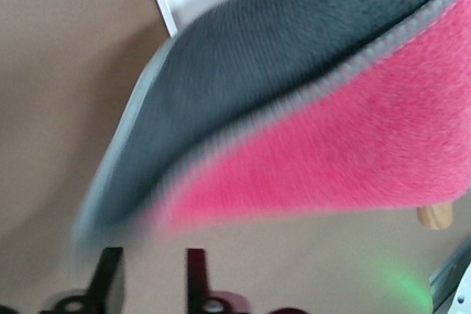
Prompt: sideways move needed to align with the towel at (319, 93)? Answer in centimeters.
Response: 5.4 cm right.

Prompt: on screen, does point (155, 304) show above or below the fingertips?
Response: Below.

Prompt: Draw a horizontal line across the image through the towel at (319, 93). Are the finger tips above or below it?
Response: Below.

